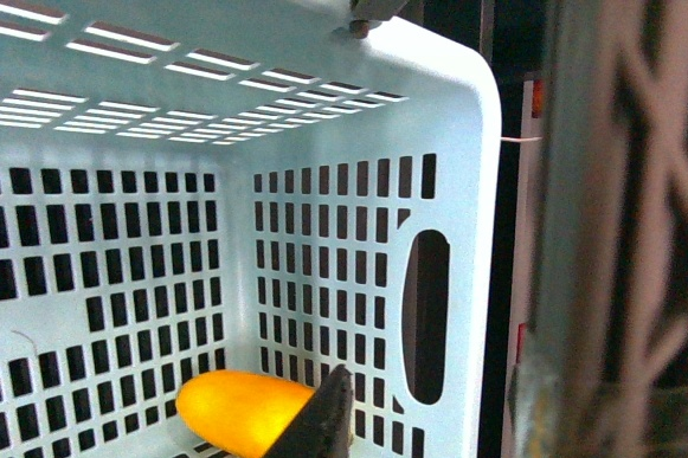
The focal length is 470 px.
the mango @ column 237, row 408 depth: 0.300 metres.
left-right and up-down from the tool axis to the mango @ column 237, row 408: Left by 0.100 metres / down by 0.148 metres.
